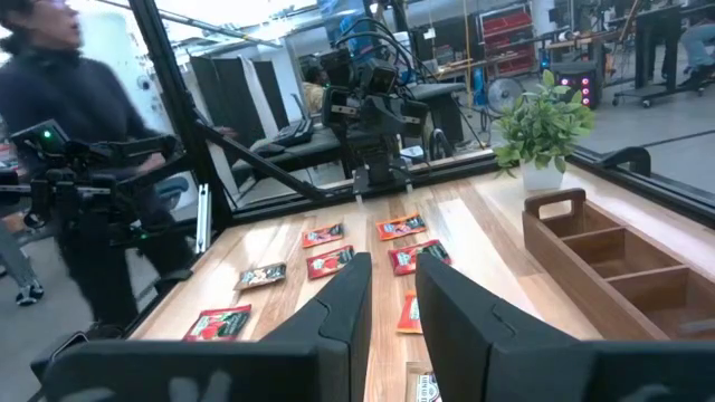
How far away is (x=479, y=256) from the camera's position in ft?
1.526

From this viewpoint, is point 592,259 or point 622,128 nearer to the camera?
point 592,259

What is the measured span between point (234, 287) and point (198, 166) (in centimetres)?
33.3

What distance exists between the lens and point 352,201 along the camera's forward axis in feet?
2.535

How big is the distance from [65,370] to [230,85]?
4.895 meters

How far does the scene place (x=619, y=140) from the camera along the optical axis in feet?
10.587

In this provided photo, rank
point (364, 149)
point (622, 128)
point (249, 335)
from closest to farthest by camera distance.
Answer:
point (249, 335)
point (364, 149)
point (622, 128)

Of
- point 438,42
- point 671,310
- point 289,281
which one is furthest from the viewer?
point 438,42

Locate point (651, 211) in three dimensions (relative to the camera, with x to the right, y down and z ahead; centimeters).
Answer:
(37.8, 1.0, 46.5)

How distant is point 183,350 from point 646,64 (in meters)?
5.390

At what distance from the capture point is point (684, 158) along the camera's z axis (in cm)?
259.4

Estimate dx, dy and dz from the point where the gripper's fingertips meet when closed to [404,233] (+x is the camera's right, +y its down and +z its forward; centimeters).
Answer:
(6.1, 2.9, 46.3)

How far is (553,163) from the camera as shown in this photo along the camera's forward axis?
0.574 m

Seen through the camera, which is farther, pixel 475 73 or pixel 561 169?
pixel 475 73

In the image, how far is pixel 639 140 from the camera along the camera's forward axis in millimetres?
3111

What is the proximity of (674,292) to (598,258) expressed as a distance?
0.082 m

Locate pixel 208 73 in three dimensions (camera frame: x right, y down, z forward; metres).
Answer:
(-1.775, -1.536, 4.250)

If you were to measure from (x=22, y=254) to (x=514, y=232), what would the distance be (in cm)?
374.9

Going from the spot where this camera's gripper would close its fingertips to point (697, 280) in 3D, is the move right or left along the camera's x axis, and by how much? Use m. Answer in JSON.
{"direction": "right", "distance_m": 0.251}

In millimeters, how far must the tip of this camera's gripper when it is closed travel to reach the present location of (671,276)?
302

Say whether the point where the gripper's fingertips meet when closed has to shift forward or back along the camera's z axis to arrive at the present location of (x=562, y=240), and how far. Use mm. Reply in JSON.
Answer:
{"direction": "forward", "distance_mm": 259}

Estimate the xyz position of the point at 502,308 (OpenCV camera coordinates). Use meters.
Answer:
(0.028, 0.020, 0.070)

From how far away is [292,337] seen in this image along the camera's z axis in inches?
2.34

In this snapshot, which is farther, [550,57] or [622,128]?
[550,57]

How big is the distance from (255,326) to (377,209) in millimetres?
338

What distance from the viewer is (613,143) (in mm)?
3204

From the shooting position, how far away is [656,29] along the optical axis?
390.8 centimetres
